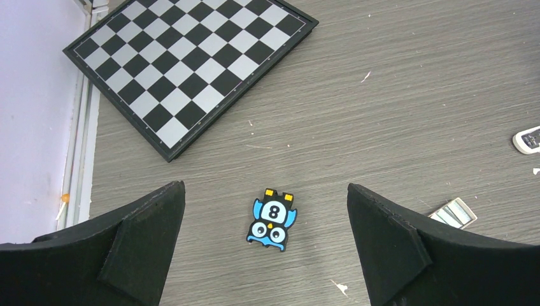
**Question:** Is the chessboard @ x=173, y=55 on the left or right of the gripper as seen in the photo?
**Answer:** left

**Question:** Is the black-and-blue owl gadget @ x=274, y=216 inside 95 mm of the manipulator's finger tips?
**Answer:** no

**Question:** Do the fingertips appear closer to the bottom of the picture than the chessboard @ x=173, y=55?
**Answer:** yes

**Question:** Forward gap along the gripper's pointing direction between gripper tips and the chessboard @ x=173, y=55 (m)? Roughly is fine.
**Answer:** 0.32

